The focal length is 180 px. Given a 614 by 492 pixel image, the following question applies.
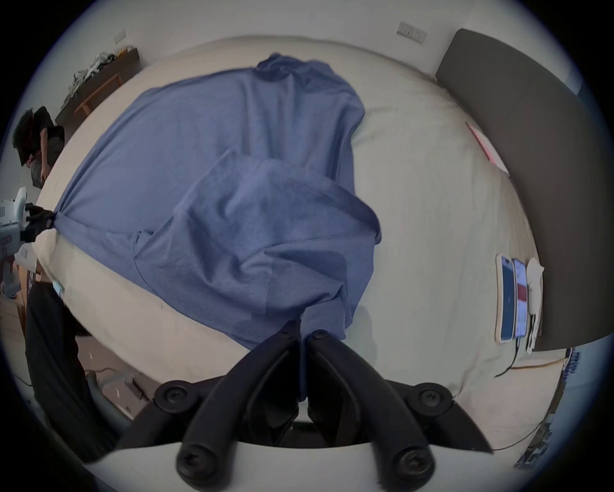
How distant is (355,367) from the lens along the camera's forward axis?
6.2cm

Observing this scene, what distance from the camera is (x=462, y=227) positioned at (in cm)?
20.7

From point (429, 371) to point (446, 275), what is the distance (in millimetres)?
119

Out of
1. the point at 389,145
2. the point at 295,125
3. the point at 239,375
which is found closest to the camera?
the point at 239,375

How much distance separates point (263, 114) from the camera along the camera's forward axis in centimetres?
21.5

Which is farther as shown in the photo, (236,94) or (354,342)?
(236,94)

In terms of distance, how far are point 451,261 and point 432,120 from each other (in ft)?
1.273

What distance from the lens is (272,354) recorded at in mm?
72

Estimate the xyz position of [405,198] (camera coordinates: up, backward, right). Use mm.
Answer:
(62, -207, 126)

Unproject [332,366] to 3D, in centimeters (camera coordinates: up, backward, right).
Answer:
(-5.1, -6.5, 1.1)

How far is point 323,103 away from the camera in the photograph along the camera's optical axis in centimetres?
24.2

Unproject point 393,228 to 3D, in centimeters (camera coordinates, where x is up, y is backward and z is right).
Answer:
(2.0, -19.0, 9.8)

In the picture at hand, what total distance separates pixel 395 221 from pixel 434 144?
24.5 cm

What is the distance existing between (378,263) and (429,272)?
7.2 cm

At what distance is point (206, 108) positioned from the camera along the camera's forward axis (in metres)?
0.224

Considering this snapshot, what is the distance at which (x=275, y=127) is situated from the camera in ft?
0.695

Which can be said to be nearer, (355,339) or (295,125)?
(355,339)

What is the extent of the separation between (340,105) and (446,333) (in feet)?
1.201

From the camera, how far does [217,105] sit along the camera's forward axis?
0.740ft

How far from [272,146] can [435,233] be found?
9.23 inches

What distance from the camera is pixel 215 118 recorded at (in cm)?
21.5

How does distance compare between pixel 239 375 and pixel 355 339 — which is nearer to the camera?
pixel 239 375

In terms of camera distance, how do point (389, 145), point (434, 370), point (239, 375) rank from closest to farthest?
point (239, 375) → point (434, 370) → point (389, 145)
